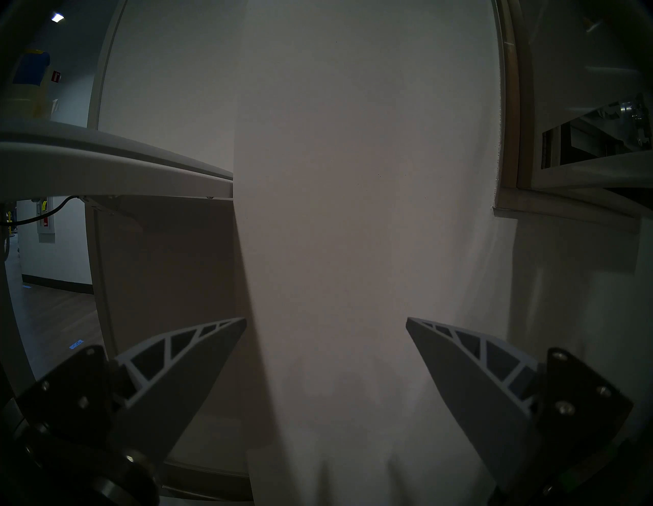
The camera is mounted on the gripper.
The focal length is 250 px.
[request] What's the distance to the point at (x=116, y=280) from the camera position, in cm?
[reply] 40.6
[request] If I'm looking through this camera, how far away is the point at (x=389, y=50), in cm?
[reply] 22.2
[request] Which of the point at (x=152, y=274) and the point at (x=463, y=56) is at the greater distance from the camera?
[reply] point at (x=152, y=274)
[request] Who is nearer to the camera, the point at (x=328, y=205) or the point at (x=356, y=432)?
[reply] point at (x=328, y=205)
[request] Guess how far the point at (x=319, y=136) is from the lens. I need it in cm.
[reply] 23.9
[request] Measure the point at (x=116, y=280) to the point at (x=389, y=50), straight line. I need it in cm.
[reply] 54.8
